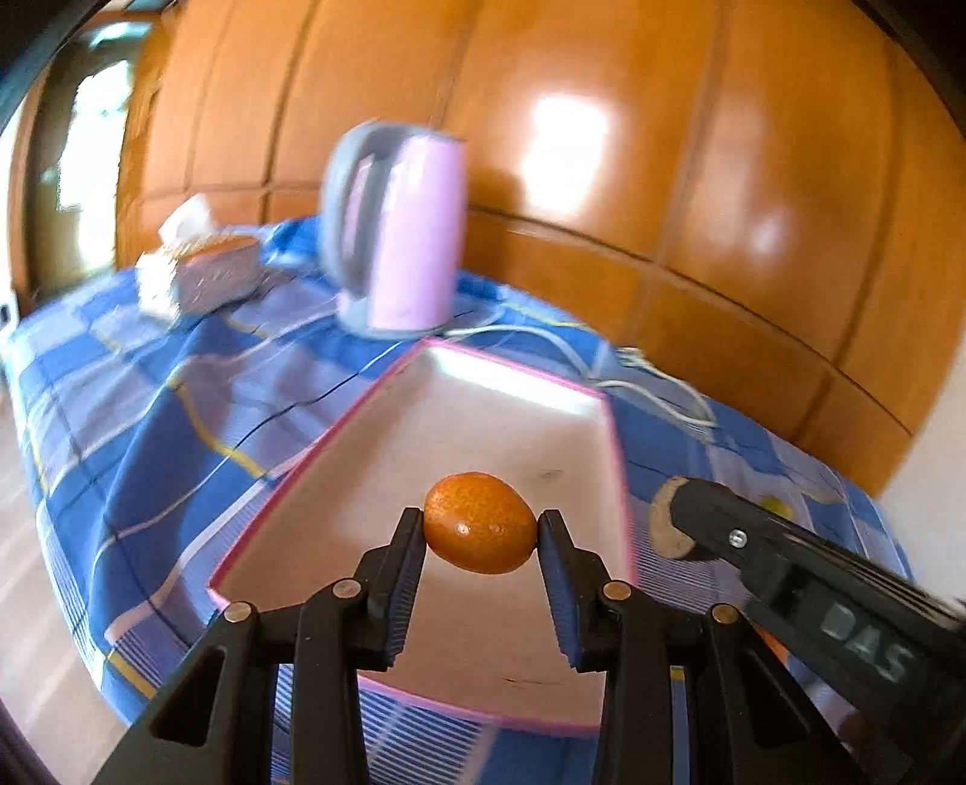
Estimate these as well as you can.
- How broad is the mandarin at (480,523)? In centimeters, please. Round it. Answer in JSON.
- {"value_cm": 4}
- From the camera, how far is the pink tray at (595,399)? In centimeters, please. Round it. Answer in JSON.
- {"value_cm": 34}
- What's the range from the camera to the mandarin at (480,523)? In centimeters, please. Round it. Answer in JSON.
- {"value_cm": 11}
